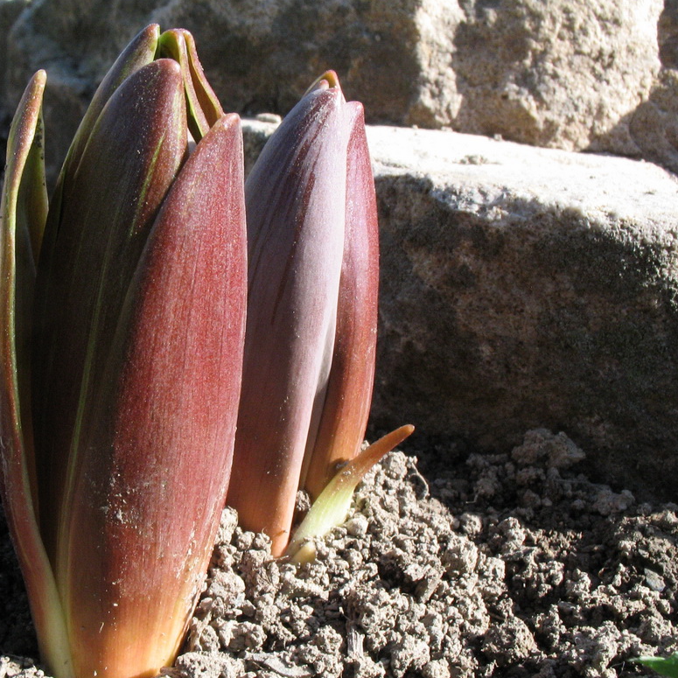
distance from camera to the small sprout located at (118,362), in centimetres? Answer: It's 19.9 centimetres away.
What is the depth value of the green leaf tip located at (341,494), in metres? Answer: It's 0.242 metres away.
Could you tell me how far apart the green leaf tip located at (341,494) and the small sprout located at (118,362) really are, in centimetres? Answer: Looks like 6.2 centimetres.
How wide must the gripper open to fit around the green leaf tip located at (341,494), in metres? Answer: I'd estimate 0.006 metres.
